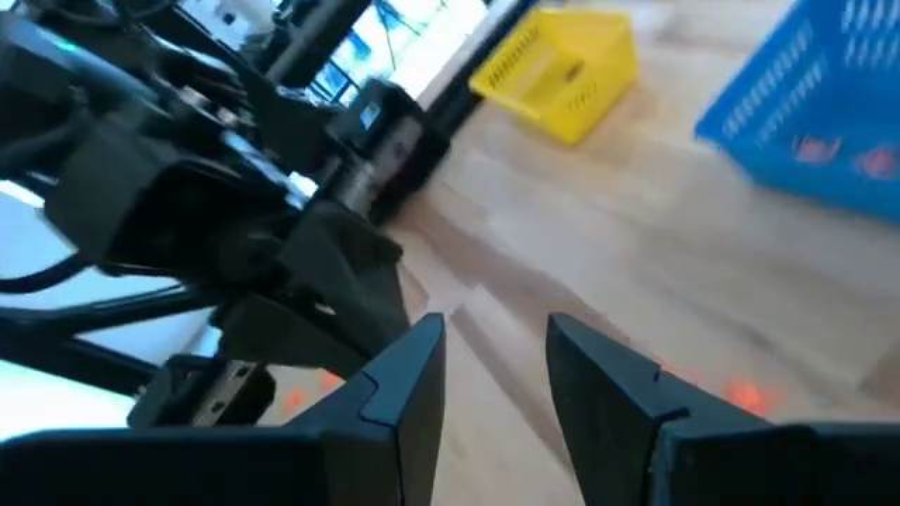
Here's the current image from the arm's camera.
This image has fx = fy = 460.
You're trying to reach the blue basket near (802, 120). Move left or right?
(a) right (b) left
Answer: (a)
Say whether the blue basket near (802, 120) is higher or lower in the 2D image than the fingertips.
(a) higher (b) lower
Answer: (a)
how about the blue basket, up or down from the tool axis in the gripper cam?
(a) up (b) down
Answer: (a)
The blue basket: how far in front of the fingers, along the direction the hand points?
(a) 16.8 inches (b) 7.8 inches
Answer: (b)
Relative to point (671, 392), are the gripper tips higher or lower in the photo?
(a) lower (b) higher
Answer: (b)
